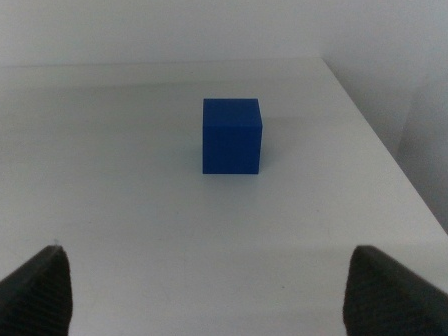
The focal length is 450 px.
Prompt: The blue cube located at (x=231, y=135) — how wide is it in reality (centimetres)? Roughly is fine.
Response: 5 cm.

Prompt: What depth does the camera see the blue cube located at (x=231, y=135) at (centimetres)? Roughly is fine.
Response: 37 cm.

